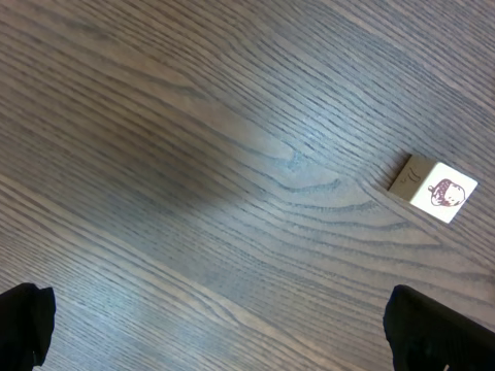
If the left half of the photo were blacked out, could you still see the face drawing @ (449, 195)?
Yes
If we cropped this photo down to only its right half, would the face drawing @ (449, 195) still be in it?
Yes
